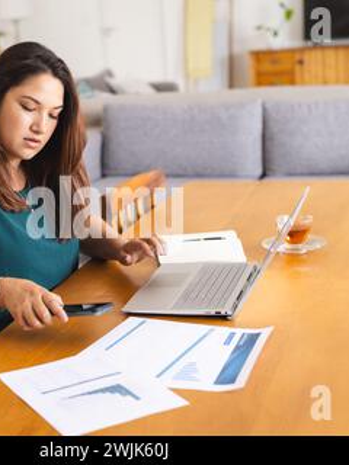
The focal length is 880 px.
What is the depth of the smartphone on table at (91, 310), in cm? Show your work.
Edges: (63, 308), (112, 306)
Real size ~ 8.7 cm
Size in the image = sqrt((112 - 63)**2 + (308 - 306)**2) = 49 px
Distance from the camera = focal length * real size / size in the image = 880 * 8.7 / 49 = 156.2 cm
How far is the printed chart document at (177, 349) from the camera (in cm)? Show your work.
Edges: (83, 350), (254, 365)
Real size ~ 26.6 cm
Size in the image = sqrt((254 - 83)**2 + (365 - 350)**2) = 172 px
Distance from the camera = focal length * real size / size in the image = 880 * 26.6 / 172 = 136.1 cm
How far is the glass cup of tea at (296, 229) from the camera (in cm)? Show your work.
Edges: (276, 227), (311, 227)
Real size ~ 7.6 cm
Size in the image = 311 - 276 = 35 px
Distance from the camera = focal length * real size / size in the image = 880 * 7.6 / 35 = 191.1 cm
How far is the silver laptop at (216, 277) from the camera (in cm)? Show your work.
Edges: (123, 308), (298, 215)
Real size ~ 37.3 cm
Size in the image = sqrt((298 - 123)**2 + (308 - 215)**2) = 198 px
Distance from the camera = focal length * real size / size in the image = 880 * 37.3 / 198 = 165.8 cm
